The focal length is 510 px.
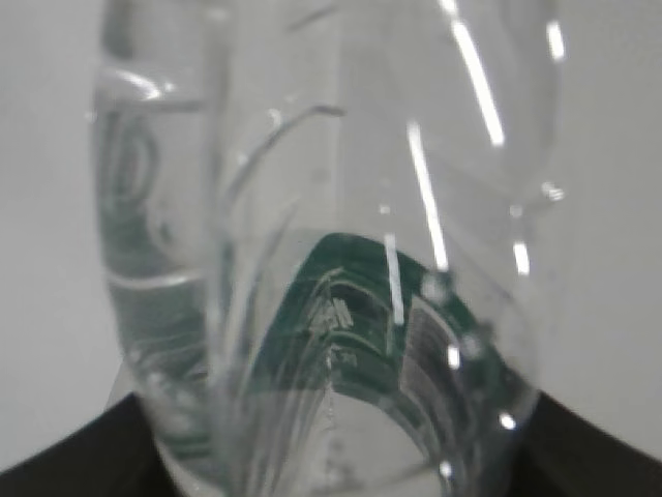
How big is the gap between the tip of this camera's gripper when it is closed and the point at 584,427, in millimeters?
60

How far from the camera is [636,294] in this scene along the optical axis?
0.350 meters

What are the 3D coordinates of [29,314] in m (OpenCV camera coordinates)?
(-0.224, 0.061, 0.377)

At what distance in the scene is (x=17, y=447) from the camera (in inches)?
14.76

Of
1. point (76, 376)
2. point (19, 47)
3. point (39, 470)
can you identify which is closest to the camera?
point (39, 470)

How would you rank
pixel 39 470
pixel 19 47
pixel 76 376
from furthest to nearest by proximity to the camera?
pixel 76 376, pixel 19 47, pixel 39 470

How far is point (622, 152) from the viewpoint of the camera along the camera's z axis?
35.2 centimetres

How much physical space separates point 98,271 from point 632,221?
0.433 metres

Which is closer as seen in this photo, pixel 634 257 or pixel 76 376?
pixel 634 257

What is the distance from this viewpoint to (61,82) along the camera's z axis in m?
0.391

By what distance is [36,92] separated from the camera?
36.5 centimetres

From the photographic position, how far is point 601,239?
0.354 meters

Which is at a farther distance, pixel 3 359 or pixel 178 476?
pixel 3 359

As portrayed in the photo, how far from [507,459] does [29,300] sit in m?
0.391

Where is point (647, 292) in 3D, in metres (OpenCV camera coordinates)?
(0.214, 0.042, 0.349)

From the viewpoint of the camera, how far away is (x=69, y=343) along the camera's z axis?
429 millimetres

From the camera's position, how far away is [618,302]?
352 millimetres

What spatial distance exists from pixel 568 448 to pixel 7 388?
15.79 inches

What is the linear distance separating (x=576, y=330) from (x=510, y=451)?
31.8 centimetres

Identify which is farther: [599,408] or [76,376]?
[76,376]

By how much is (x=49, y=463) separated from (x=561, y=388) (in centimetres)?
36.0

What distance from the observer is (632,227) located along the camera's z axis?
351 mm

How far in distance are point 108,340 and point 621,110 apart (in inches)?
18.62

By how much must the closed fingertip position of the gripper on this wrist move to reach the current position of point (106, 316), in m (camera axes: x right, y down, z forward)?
(-0.212, 0.055, 0.358)

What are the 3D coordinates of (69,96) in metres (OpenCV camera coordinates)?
(-0.207, -0.105, 0.403)

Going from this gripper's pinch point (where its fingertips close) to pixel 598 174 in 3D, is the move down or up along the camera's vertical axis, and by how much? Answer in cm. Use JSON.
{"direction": "up", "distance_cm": 6.4}

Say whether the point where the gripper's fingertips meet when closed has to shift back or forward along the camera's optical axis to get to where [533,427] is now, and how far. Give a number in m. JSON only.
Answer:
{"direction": "back", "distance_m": 0.045}
